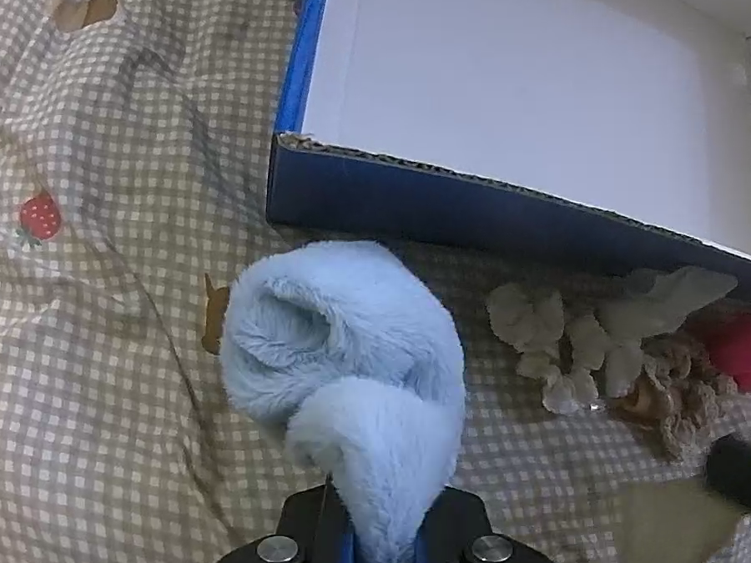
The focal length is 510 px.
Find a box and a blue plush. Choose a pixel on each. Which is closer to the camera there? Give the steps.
Box: pixel (575, 37), depth ≈ 25.3 cm
Blue plush: pixel (338, 350), depth ≈ 10.3 cm
Compare the depths: 10.3 < 25.3
Closer to the camera: blue plush
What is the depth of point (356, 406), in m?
0.090
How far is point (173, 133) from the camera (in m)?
0.207
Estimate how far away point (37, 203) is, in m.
0.184
